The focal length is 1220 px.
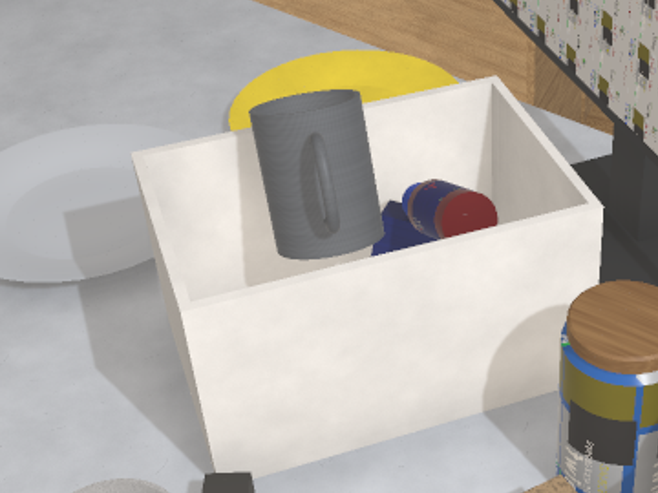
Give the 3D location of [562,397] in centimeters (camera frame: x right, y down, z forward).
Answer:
(15.7, 10.2, 81.2)

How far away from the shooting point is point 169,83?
1377mm

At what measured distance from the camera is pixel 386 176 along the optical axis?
3.348ft

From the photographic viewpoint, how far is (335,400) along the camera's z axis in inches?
34.72

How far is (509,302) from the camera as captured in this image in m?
0.874

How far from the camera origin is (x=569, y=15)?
41.80 inches

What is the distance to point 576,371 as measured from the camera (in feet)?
2.543

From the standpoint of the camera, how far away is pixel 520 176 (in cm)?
98.1

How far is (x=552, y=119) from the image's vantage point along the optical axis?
125.7 cm

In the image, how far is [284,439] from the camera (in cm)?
88.9
